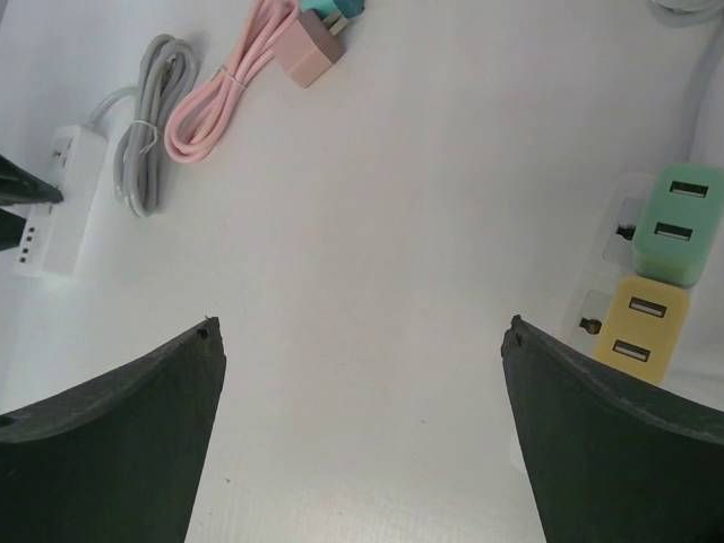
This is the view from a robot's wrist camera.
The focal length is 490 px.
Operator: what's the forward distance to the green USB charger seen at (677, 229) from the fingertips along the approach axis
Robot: About 5.0cm along the axis.
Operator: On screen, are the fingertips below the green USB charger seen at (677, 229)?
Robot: Yes.
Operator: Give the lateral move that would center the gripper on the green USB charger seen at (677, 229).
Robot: Something like 12.1cm right.
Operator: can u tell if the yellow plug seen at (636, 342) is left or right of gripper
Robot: Right, judging by the image.
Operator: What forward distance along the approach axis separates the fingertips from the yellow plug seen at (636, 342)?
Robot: 1.4cm along the approach axis.
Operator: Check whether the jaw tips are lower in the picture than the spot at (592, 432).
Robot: No.
